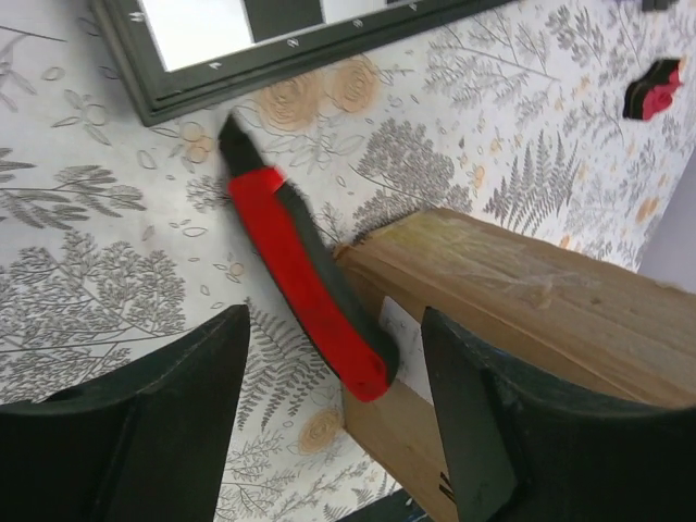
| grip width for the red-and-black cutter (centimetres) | 2.9 |
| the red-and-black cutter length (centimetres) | 15.0 |
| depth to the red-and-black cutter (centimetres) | 20.1 |
